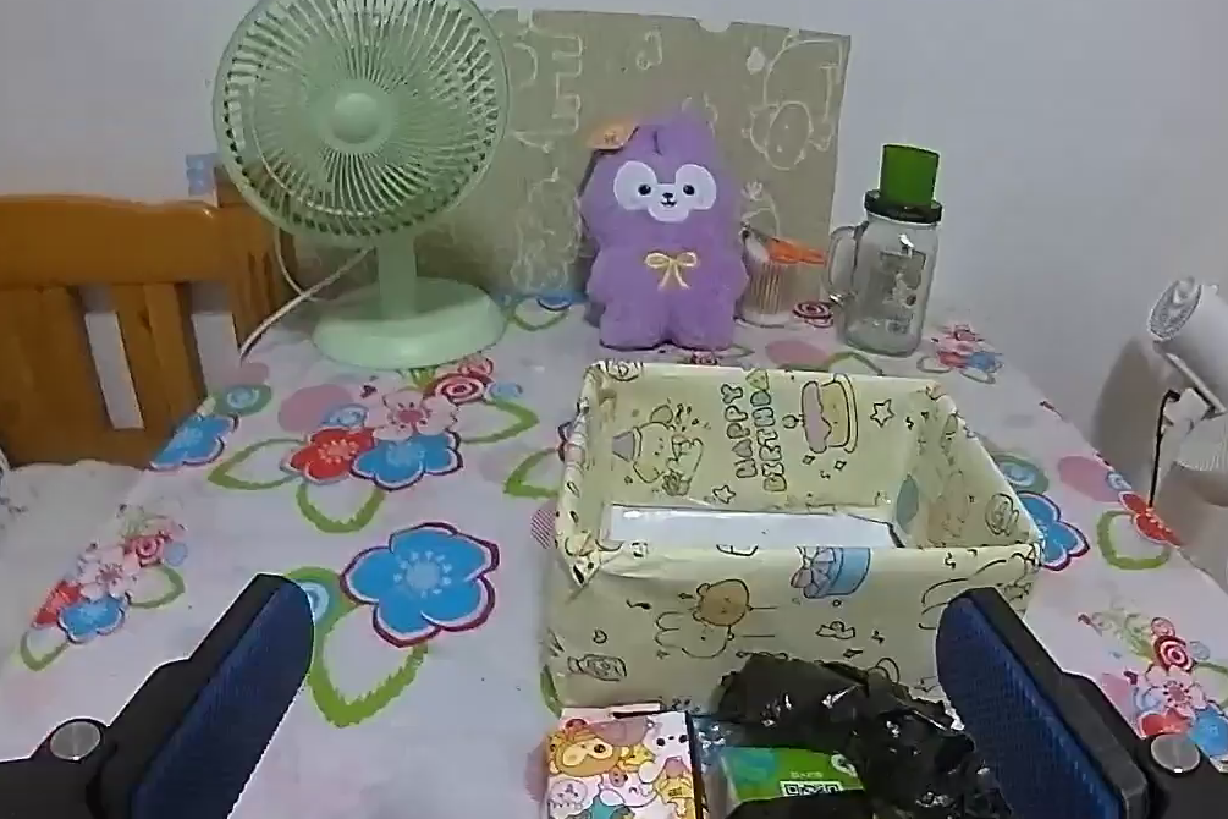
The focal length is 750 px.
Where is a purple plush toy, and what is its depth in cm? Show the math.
Position in the image: (657, 204)
Edge pixels: (594, 240), (739, 227)
Apparent span = √((739 − 594)² + (240 − 227)²) = 146 px
Real span ≈ 13.0 cm
Depth = focal length × real span ÷ apparent span = 750 × 13.0 ÷ 146 = 66.8 cm
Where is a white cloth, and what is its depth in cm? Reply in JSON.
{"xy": [47, 514], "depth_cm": 50.0}
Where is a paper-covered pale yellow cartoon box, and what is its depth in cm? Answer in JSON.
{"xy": [738, 514], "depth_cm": 41.8}
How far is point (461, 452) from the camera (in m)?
0.492
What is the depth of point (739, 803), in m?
0.219
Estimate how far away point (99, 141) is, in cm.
66.1
